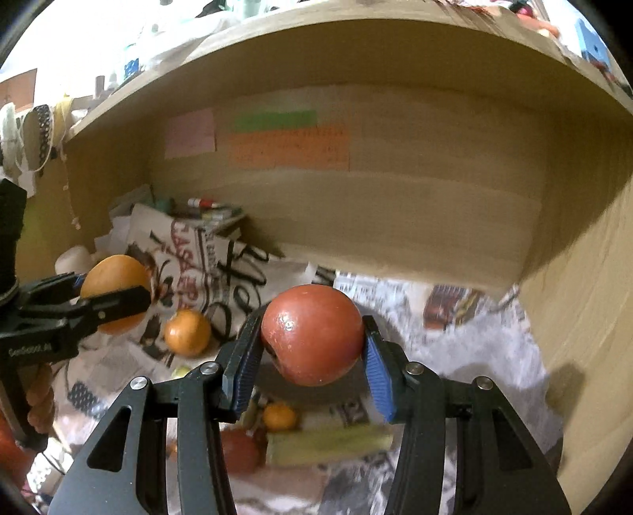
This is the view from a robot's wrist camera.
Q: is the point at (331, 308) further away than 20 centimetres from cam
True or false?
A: False
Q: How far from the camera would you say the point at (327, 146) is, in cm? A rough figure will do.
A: I'd say 33 centimetres.
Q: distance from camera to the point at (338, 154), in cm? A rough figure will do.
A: Maybe 33 centimetres.
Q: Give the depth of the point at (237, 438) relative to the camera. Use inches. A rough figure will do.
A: Its depth is about 6 inches.
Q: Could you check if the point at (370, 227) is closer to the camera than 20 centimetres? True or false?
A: False
